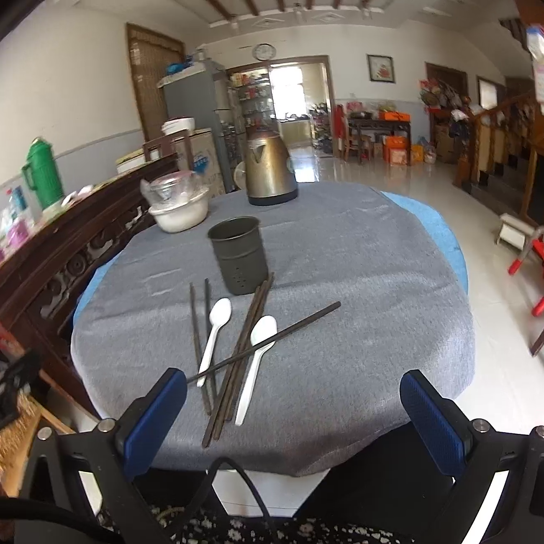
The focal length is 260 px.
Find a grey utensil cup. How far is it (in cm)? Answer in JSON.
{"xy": [237, 239], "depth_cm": 32.9}
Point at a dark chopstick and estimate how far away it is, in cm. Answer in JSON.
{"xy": [206, 284], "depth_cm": 41.9}
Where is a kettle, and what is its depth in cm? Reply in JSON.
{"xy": [269, 170], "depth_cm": 63.0}
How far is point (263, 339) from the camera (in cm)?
30.3
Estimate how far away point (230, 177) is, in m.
2.752
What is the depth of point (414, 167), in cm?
325.0
